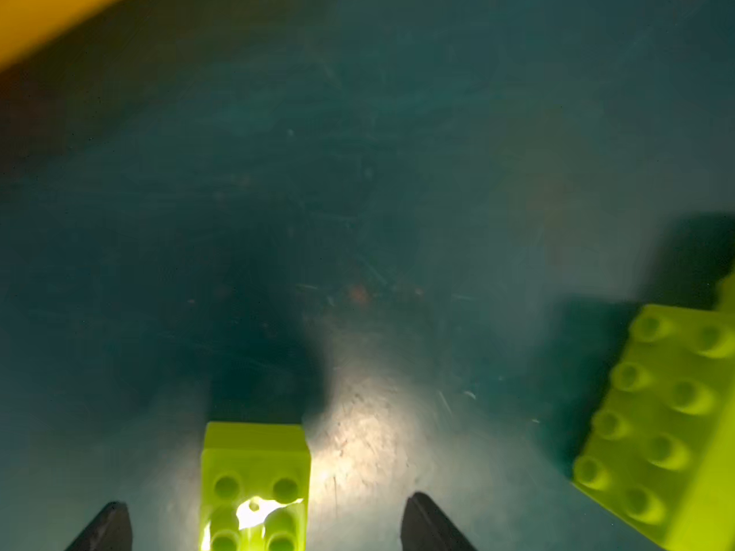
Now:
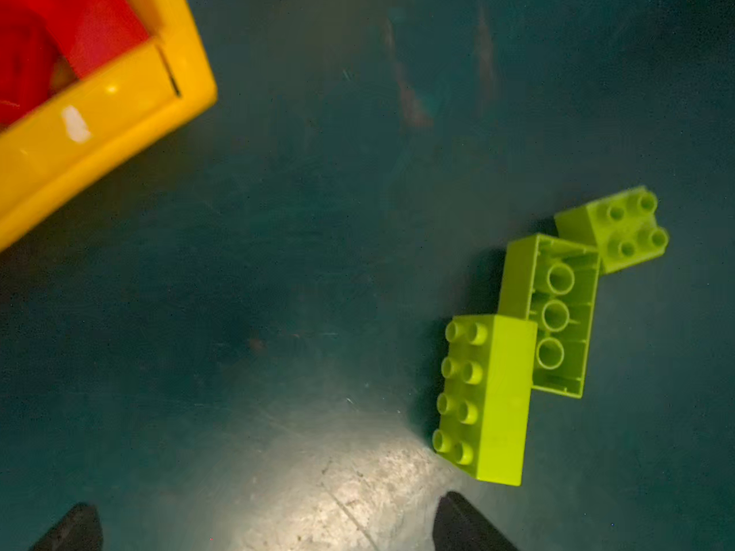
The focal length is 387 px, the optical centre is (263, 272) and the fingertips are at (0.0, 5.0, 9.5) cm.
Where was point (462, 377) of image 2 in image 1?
[666, 398]
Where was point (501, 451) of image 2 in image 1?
[711, 518]
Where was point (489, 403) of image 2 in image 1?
[718, 449]
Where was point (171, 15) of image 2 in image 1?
out of view
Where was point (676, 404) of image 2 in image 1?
out of view
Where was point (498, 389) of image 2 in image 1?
out of view
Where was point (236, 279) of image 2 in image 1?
[344, 194]
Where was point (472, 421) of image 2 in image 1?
[676, 467]
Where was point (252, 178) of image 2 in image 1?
[398, 34]
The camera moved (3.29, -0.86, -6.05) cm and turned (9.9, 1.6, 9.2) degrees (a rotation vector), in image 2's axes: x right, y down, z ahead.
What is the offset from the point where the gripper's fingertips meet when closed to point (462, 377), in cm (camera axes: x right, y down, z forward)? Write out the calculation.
Match in image 1: (666, 398)
Lens distortion: small
Without the rotation = (666, 398) rotated by (-9.9, -1.6, -9.2) degrees = (687, 402)
Shift in x = 687 - 462 = 225 px
Pixels from centre = 687 - 263 = 424 px
Depth = (focal length · move right - pixels from centre · move ahead) / shift = (387 · 3.29 - 424 · (-6.05)) / 225 = (1273.23 - (-2565.2)) / 225 = 3838.43 / 225 = 17.1 cm
Right of the camera ≈ 8.8 cm
Down from the camera ≈ 4.4 cm
From the fingertips = (right, down, depth) - fingertips = (8.8, 4.4, 17.1) - (0.0, 5.0, 9.5) = (8.8, -0.6, 7.6) cm
Between the fingers? no
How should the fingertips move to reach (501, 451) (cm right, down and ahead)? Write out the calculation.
Match in image 1: (711, 518)
Lens distortion: small
Without the rotation = (711, 518) rotated by (-9.9, -1.6, -9.2) degrees = (778, 527)
Shift in x = 778 - 501 = 277 px
Pixels from centre = 778 - 263 = 515 px
Depth = (focal length · move right - pixels from centre · move ahead) / shift = (387 · 3.29 - 515 · (-6.05)) / 277 = (1273.23 - (-3115.75)) / 277 = 4388.98 / 277 = 15.8 cm
Right of the camera ≈ 9.8 cm
Down from the camera ≈ 6.9 cm
From the fingertips = (right, down, depth) - fingertips = (9.8, 6.9, 15.8) - (0.0, 5.0, 9.5) = (9.8, 1.9, 6.3) cm
Between the fingers? no
